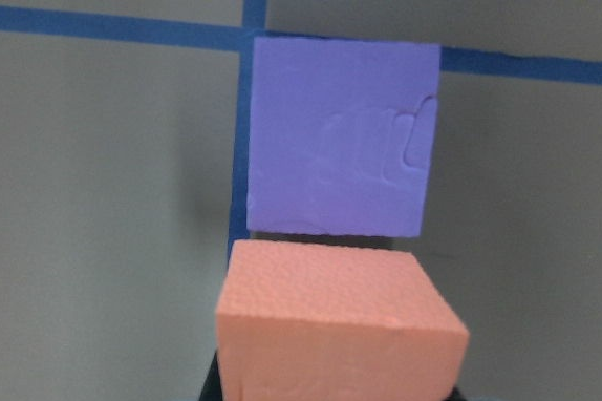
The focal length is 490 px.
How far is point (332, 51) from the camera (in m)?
0.15
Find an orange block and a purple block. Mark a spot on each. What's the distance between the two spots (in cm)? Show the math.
Orange block: pixel (337, 367), depth ≈ 11.7 cm
Purple block: pixel (341, 135), depth ≈ 15.5 cm
Gap in the image plane ≈ 6.4 cm
Depth gap = 15.5 − 11.7 = 3.8 cm
Distance = √(gap in the image plane² + depth gap²) = √(6.4² + 3.8²) = 7.4 cm
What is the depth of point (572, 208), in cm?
22.4
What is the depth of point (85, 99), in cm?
21.2
